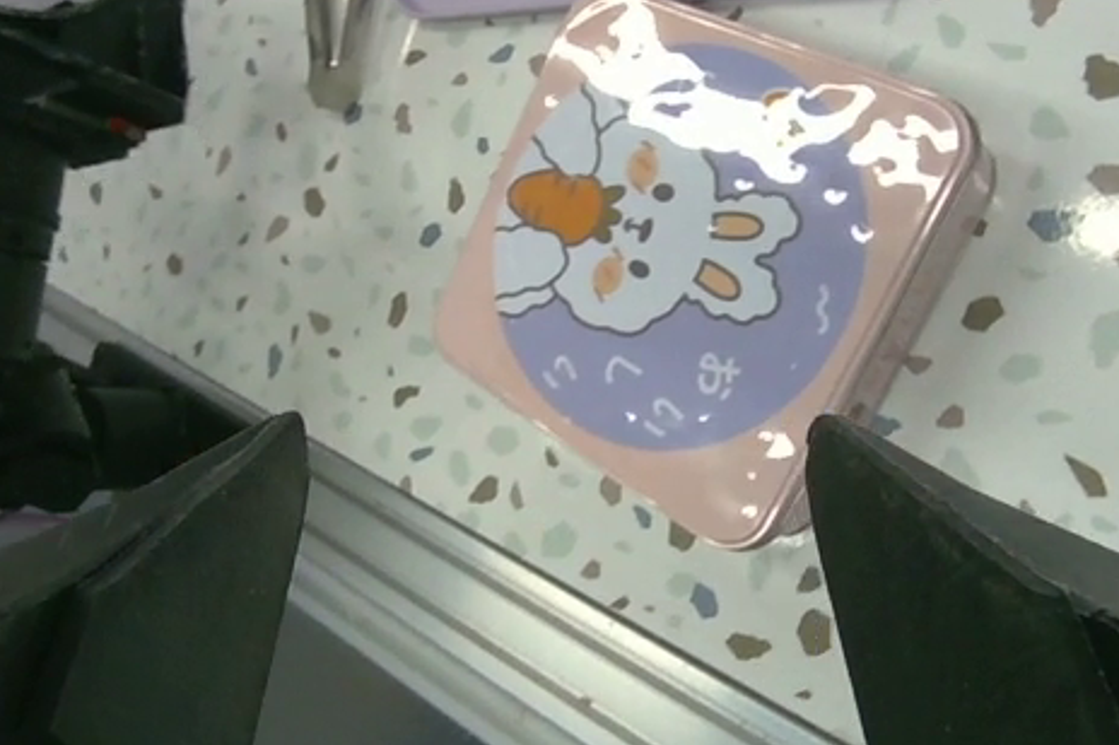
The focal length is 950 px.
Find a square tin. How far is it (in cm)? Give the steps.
Pixel: (724, 225)
Endpoints: (588, 460), (808, 52)
Apparent span = sqrt((808 - 588)^2 + (460 - 52)^2) = 464 px
True span: about 17.7 cm
Depth = focal length * true span / apparent span = 950 * 17.7 / 464 = 36.2 cm
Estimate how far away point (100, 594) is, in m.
0.083
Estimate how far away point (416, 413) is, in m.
0.514
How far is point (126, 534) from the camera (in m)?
0.094
